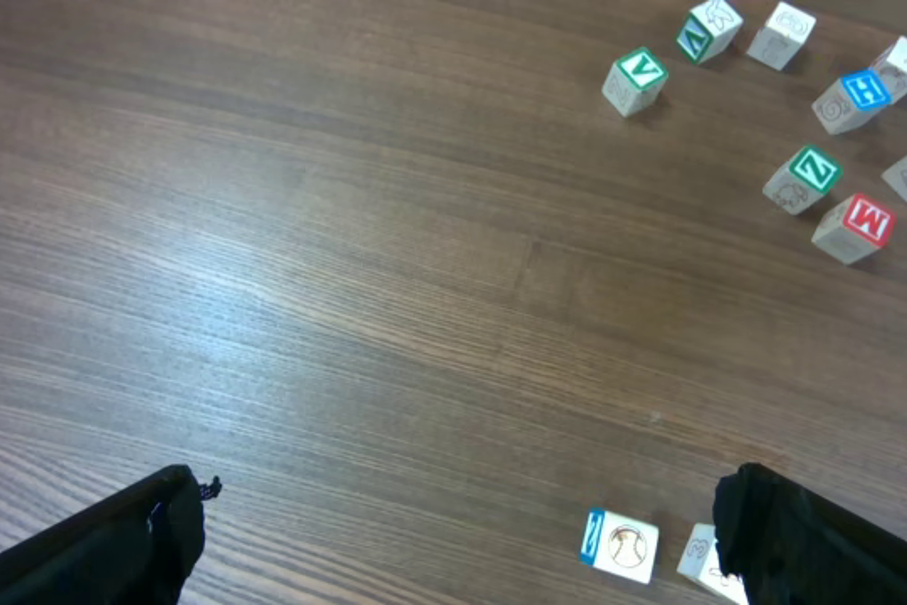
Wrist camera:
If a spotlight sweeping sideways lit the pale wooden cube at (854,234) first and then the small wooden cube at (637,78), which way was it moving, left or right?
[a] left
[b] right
[a] left

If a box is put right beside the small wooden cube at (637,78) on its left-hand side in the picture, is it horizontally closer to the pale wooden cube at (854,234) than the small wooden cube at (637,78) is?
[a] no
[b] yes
[a] no

